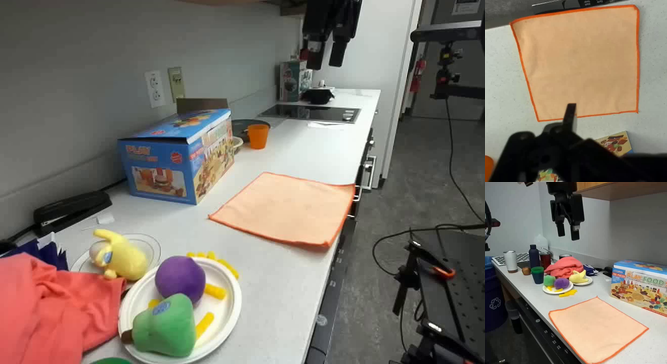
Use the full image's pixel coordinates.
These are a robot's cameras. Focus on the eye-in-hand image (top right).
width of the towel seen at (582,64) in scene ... 28.3 centimetres.
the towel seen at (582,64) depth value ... 47.8 centimetres.
